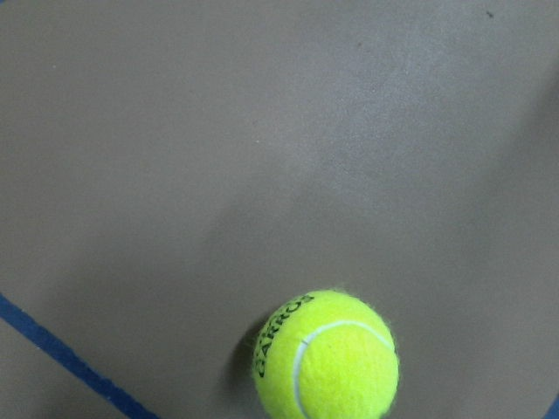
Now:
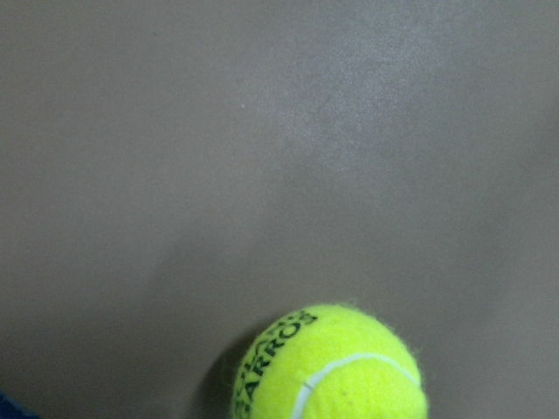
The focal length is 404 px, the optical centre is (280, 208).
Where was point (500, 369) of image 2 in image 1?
[475, 347]
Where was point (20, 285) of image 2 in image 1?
[96, 281]
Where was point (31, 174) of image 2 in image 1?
[103, 198]
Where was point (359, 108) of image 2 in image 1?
[349, 138]
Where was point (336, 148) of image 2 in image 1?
[331, 171]
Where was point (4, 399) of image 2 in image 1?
[85, 366]
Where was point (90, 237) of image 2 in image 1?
[146, 244]
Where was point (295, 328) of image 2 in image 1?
[297, 305]
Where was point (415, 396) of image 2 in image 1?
[384, 351]
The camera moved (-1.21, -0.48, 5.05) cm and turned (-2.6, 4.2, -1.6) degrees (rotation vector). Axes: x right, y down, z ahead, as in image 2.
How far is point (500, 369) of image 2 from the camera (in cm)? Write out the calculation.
Match in image 1: (475, 347)
Lens distortion: small
Corrected for the turn = (475, 347) rotated by (2.6, -4.2, 1.6) degrees = (434, 328)
Disparity in x = 434 - 500 = -66 px
Pixels from centre = 434 - 280 = 154 px
Depth = (focal length * move right - pixels from centre * move ahead) / disparity = (404 * (-1.21) - 154 * 5.05) / (-66) = (-488.84 - 777.7) / (-66) = -1266.54 / (-66) = 19.2 cm
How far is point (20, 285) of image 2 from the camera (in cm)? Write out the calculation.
Match in image 1: (96, 281)
Lens distortion: small
Corrected for the turn = (96, 281) rotated by (2.6, -4.2, 1.6) degrees = (59, 259)
Disparity in x = 59 - 20 = 39 px
Pixels from centre = 59 - 280 = -221 px
Depth = (focal length * move right - pixels from centre * move ahead) / disparity = (404 * (-1.21) - (-221) * 5.05) / 39 = (-488.84 - (-1116.05)) / 39 = 627.21 / 39 = 16.1 cm
